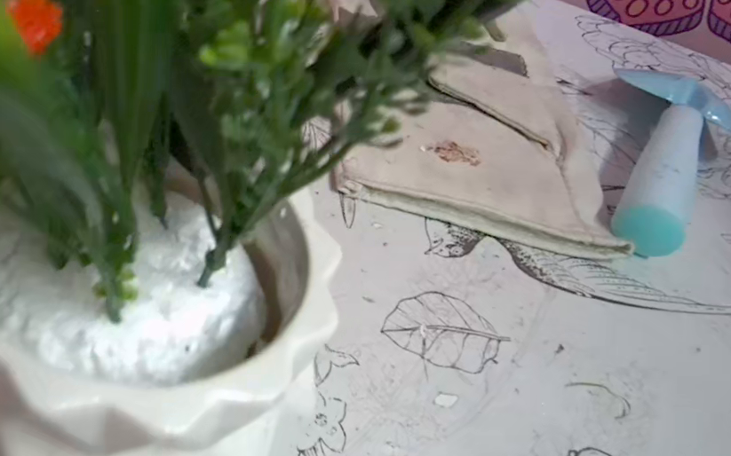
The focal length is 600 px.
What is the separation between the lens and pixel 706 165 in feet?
1.351

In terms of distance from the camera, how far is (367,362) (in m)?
0.229

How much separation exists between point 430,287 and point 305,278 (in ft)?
0.501

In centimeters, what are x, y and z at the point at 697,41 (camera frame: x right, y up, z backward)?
(24.3, 14.2, -56.5)

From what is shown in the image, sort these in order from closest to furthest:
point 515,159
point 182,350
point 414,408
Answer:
point 182,350 < point 414,408 < point 515,159

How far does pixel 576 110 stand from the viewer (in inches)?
16.27

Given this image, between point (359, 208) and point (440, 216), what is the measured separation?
0.039m

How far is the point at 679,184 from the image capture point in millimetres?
334

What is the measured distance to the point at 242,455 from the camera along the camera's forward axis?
0.105 meters

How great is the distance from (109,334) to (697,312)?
280mm

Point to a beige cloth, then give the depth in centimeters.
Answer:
(472,172), 33.1 centimeters

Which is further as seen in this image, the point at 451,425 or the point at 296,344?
the point at 451,425

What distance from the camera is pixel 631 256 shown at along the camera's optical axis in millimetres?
329

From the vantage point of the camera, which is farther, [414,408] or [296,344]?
[414,408]

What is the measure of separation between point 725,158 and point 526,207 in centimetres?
16.1

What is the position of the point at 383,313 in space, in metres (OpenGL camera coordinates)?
(0.004, -0.030, -0.248)

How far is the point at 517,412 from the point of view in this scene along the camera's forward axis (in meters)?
0.241

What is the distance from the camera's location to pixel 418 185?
0.310 meters
